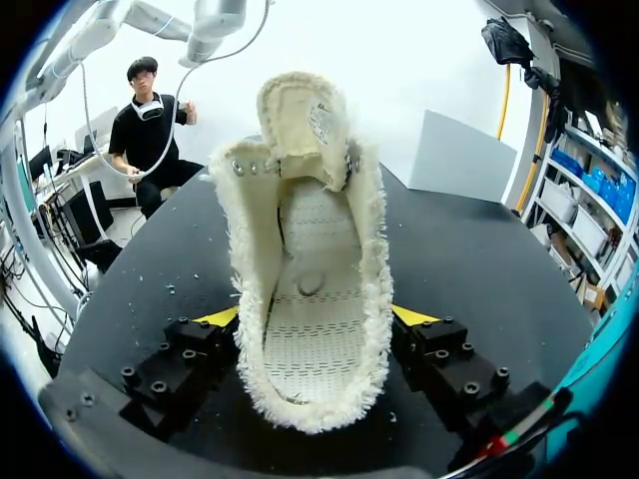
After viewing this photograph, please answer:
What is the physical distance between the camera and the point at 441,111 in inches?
46.56

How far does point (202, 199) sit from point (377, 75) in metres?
1.46

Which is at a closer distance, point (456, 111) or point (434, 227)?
point (434, 227)

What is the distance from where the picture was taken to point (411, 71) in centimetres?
103.4

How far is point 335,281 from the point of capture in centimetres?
14.3

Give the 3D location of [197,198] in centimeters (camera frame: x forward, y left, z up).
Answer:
(25.7, 17.3, 5.4)

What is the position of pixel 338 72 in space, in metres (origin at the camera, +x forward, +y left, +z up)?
(1.107, -0.127, 1.112)

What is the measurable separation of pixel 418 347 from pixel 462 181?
381 millimetres

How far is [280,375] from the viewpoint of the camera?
89 millimetres

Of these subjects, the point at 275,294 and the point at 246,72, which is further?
the point at 246,72

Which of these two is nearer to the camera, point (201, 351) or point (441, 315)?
point (201, 351)

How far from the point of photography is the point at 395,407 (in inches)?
3.27

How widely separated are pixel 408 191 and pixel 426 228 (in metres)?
0.11

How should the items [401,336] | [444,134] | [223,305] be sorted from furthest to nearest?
1. [444,134]
2. [223,305]
3. [401,336]

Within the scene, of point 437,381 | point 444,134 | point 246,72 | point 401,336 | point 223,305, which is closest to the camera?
point 437,381

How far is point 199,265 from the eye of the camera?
0.16 meters

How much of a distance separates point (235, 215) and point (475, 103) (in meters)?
1.95

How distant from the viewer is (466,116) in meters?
1.17

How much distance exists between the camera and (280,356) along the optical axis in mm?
99

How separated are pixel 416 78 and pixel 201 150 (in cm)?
176.4

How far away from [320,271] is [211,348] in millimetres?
96

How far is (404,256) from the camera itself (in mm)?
191

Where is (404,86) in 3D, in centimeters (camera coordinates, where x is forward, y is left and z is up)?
(111.4, -59.3, 105.4)
